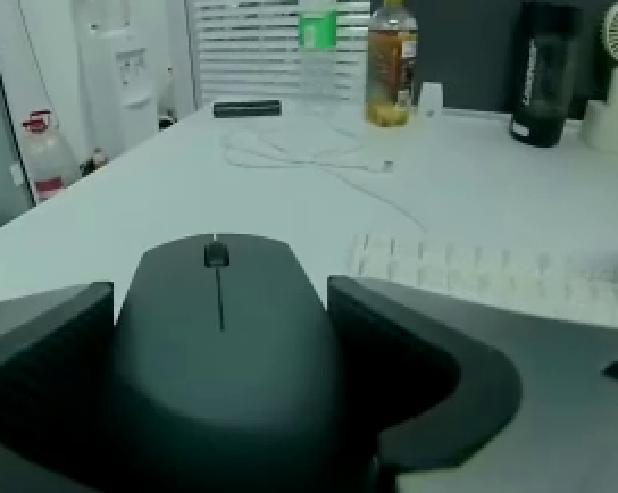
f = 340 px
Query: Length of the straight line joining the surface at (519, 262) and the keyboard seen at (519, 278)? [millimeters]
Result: 19
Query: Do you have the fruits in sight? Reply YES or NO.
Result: NO
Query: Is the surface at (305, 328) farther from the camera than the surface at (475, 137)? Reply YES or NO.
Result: NO
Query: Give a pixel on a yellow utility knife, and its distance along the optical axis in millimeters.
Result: yellow utility knife not visible
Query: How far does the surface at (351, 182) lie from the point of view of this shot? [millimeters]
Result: 384
